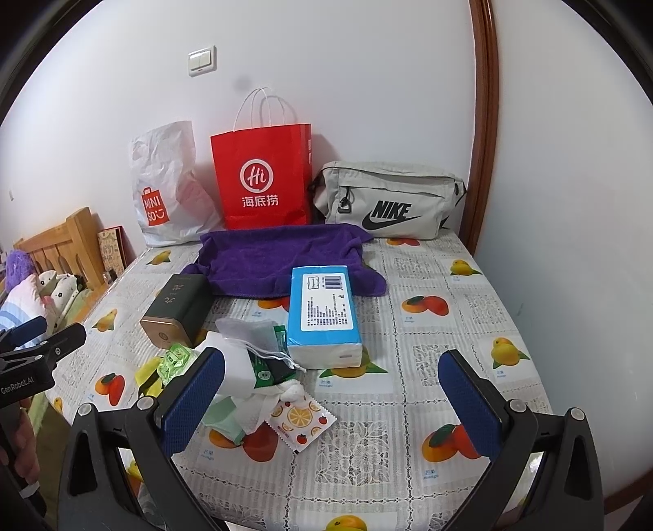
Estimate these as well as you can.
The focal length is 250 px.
Prompt: Would the box located at (x=323, y=327) turn out narrow enough for fingers spreading to 0.2 meters? Format: JSON
Response: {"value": true}

Prompt: which direction in depth does the purple towel located at (x=250, y=264) travel to get to the box located at (x=323, y=327): farther from the camera or closer to it? Format: JSON
Response: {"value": "closer"}

